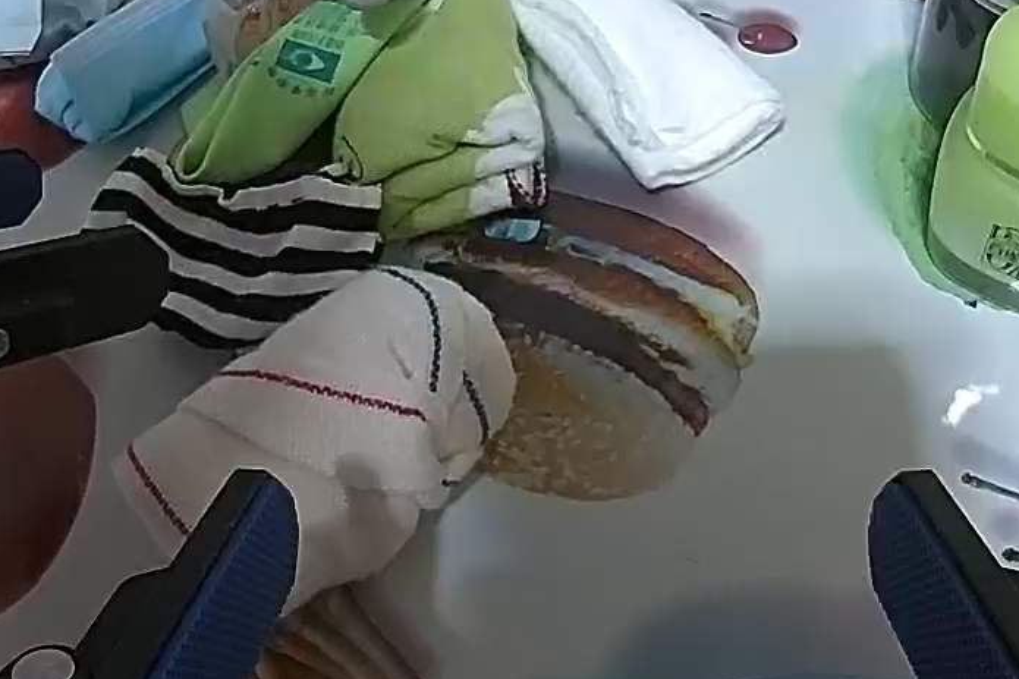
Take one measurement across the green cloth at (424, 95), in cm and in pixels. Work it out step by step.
True size: about 5.3 cm
Edge pixels: (336, 121), (525, 67)
Apparent size = sqrt((525 - 336)^2 + (121 - 67)^2) = 197 px
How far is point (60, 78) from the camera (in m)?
0.248
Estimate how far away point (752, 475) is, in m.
0.187
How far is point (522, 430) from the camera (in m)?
0.198
